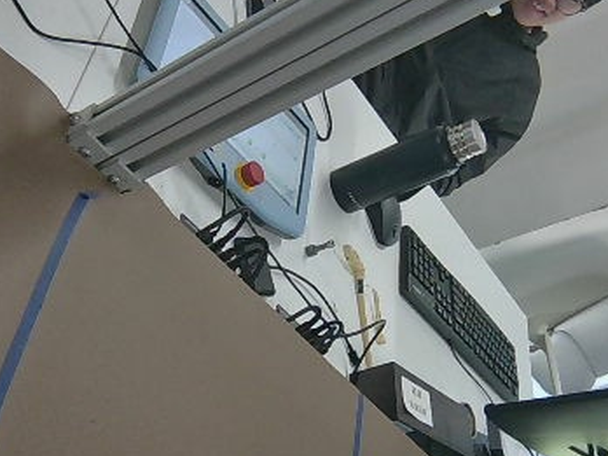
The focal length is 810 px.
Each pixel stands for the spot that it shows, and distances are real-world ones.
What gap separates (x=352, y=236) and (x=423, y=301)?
0.196 m

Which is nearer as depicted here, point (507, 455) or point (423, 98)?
point (507, 455)

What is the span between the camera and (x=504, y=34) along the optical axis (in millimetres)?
1769

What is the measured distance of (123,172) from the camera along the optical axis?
630 millimetres

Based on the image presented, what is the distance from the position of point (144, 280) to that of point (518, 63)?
1.350 metres

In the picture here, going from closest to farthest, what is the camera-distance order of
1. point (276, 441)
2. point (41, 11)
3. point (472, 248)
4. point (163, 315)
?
point (163, 315)
point (276, 441)
point (41, 11)
point (472, 248)

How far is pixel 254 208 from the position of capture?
962 millimetres

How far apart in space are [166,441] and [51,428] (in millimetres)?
108

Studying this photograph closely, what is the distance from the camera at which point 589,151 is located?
97.04 inches

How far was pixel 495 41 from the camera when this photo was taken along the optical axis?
5.793 feet

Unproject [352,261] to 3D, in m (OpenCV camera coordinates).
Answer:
(0.069, 0.048, 1.170)

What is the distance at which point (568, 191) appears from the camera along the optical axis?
96.06 inches

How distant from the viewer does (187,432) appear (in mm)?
623

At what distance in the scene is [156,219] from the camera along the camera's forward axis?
2.229 feet

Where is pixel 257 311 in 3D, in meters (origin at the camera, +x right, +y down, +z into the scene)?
(-0.044, 0.079, 0.759)

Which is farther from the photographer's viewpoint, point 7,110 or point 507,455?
point 507,455

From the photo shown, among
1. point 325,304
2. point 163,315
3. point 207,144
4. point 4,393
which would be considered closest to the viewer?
point 4,393

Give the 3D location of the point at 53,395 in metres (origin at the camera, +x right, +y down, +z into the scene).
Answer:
(-0.165, 0.111, 0.528)

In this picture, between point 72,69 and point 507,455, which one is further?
point 507,455

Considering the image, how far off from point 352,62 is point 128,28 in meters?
0.458

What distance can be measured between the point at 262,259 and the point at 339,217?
0.416 metres

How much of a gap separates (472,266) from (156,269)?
3.538 ft

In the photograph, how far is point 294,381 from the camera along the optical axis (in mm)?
773
